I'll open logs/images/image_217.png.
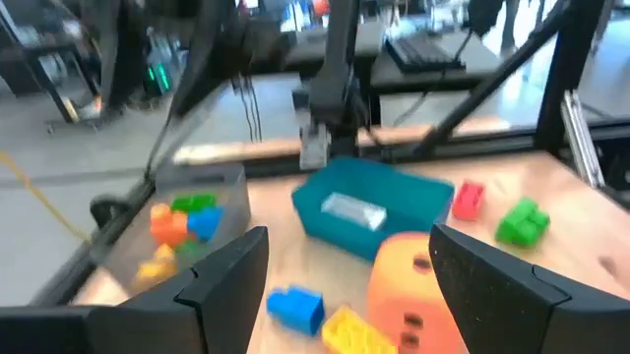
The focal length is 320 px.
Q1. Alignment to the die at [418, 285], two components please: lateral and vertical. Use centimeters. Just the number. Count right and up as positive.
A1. [7.2, -11.4]

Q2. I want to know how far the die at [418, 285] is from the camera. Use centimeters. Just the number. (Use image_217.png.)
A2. 25.9

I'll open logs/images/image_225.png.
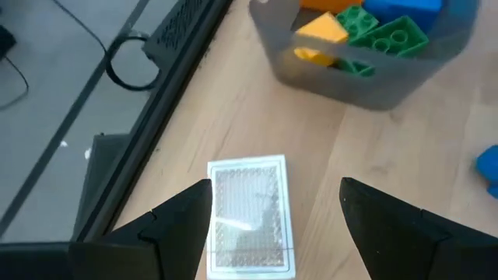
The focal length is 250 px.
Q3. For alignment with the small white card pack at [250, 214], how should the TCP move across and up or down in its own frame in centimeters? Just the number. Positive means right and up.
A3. [-1.0, -6.2]

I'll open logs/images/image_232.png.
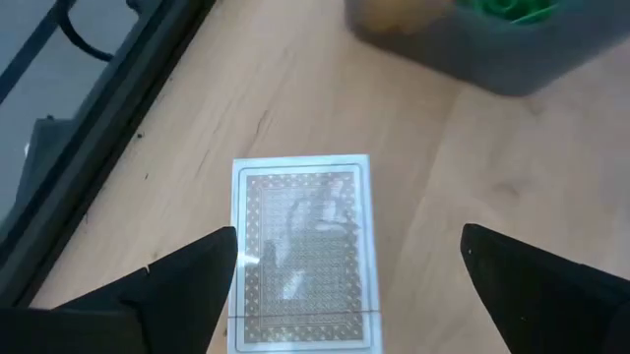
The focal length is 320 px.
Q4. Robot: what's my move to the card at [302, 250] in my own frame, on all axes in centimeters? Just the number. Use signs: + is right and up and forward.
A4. [-1.7, -2.2, 2.5]

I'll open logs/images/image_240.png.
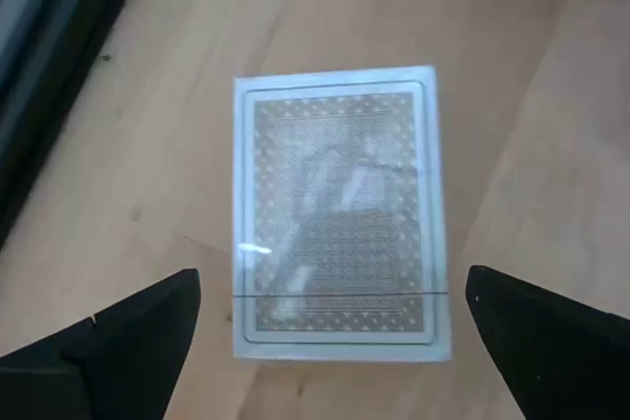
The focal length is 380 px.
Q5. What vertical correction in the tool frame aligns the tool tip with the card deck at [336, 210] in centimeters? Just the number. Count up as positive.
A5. 1.7

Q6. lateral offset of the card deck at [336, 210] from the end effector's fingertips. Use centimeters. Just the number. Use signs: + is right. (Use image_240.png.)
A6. 0.2

